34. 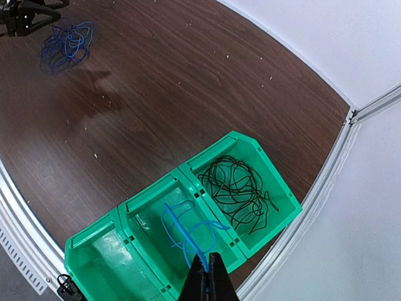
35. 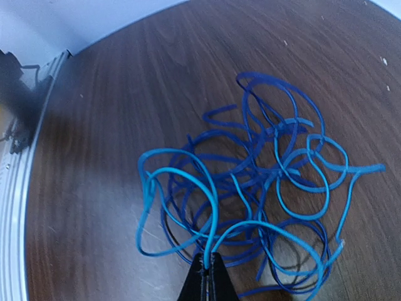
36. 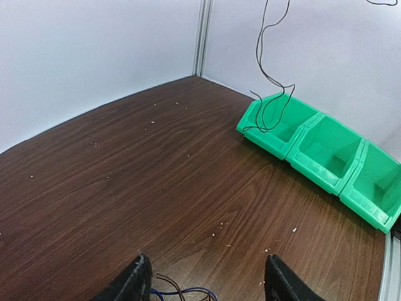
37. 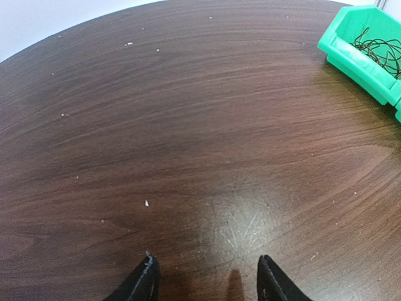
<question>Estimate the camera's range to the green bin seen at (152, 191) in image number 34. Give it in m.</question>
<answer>Approximately 0.333 metres</answer>
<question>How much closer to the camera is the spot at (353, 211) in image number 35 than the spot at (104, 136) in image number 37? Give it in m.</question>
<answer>0.050 metres</answer>
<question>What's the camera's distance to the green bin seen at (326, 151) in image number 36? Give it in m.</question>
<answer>Approximately 0.454 metres</answer>
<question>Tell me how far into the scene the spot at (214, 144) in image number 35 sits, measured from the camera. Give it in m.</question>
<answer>Approximately 0.193 metres</answer>
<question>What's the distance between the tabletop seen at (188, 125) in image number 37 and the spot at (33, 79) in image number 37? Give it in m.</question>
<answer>Approximately 0.285 metres</answer>
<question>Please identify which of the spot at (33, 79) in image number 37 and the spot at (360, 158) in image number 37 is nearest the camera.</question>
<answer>The spot at (360, 158) in image number 37</answer>
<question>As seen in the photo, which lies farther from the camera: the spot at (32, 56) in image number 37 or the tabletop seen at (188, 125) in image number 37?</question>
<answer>The spot at (32, 56) in image number 37</answer>
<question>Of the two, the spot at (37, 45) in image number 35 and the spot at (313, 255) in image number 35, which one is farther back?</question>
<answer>The spot at (37, 45) in image number 35</answer>
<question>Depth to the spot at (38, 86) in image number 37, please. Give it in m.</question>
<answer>Approximately 0.233 metres</answer>
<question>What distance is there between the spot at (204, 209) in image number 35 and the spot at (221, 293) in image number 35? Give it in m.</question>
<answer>Approximately 0.106 metres</answer>
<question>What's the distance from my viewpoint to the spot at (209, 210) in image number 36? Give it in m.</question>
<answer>Approximately 0.299 metres</answer>
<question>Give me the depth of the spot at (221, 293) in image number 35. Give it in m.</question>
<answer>Approximately 0.060 metres</answer>
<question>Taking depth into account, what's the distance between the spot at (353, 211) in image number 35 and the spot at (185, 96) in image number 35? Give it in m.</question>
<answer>Approximately 0.201 metres</answer>
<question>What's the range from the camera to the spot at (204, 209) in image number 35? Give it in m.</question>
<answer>Approximately 0.166 metres</answer>
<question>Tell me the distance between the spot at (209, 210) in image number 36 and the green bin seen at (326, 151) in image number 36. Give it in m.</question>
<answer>Approximately 0.338 metres</answer>
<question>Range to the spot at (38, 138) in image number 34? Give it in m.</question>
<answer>Approximately 0.355 metres</answer>
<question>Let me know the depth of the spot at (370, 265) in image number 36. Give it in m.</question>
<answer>Approximately 0.235 metres</answer>
